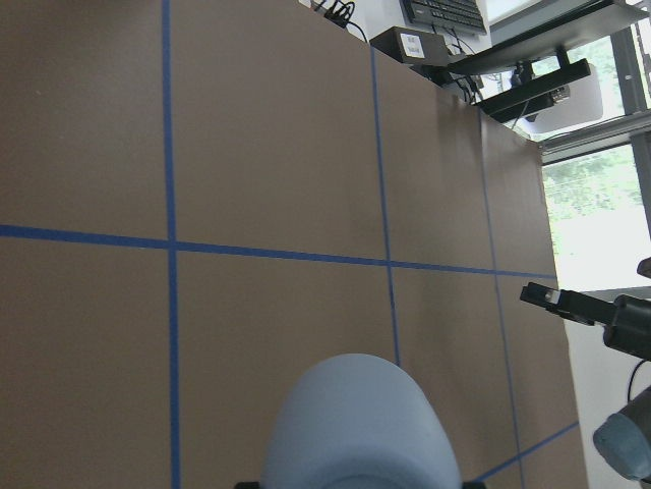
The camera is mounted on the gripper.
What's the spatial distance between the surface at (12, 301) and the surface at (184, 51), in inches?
about 13.4 inches
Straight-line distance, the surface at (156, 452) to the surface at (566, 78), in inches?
about 43.6 inches
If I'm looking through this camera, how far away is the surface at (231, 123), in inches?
about 23.7 inches
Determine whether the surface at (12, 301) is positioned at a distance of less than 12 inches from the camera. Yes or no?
no
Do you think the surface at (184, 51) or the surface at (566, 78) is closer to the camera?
the surface at (184, 51)
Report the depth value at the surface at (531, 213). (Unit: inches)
about 49.9 inches
